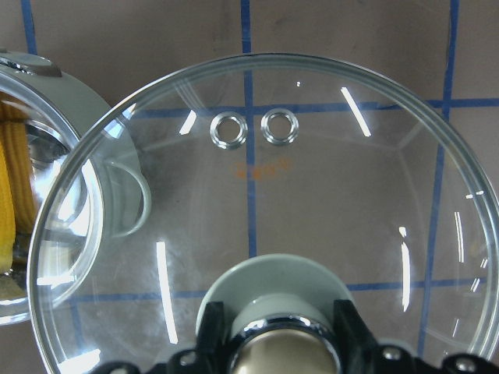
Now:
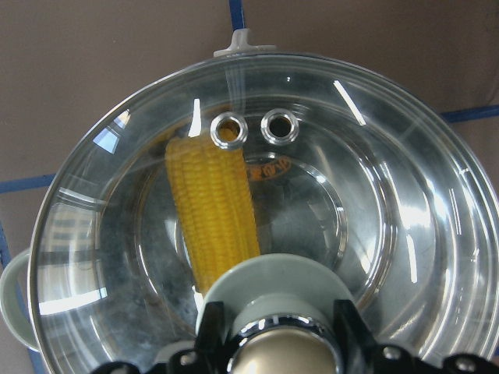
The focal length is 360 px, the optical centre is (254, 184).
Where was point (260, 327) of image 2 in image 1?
moved
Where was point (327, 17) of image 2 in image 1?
[92, 24]
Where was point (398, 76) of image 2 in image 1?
[146, 74]
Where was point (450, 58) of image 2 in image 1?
[185, 64]
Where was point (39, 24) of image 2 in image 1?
out of view
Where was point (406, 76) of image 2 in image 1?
[152, 74]
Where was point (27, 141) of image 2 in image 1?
out of view
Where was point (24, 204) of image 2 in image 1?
out of view
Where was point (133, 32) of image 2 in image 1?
out of view
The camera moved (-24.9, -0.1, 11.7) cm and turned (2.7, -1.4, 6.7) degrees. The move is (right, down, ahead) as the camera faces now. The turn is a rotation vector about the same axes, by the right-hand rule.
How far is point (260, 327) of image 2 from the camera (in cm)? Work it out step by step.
Match in image 1: it moved, so can't triangulate
Depth by eye ~ 13.0 cm
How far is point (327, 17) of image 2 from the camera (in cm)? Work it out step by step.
Match in image 1: (92, 24)
Lens distortion: small
Corrected for the turn = (92, 24) rotated by (-2.7, 1.4, -6.7) degrees = (89, 64)
Parallax in x = 89 - 327 = -238 px
Pixels from centre = 89 - 254 = -165 px
Depth = (focal length * move right - pixels from centre * move ahead) / parallax = (360 * (-24.9) - (-165) * 11.7) / (-238) = (-8964 - (-1930.5)) / (-238) = -7033.5 / (-238) = 29.6 cm
